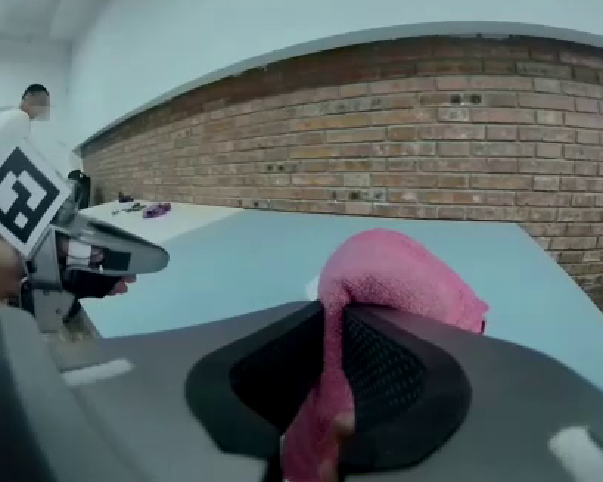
Q1. How far off is the point at (370, 148) from whoever took this picture? Round it. Say it as you would aloud.
A1. Seventy-three centimetres

Q2. How far from the camera would you say the point at (356, 221) is? Round it. Say it as you would aloud.
A2. Eighty centimetres

Q3. In this picture, how far from the camera is the point at (391, 286)? Round it. Say it as you would aloud.
A3. Ten centimetres

Q4. i need the depth for the point at (335, 15)
Round it. Say it as you would aloud.
A4. Forty-eight centimetres

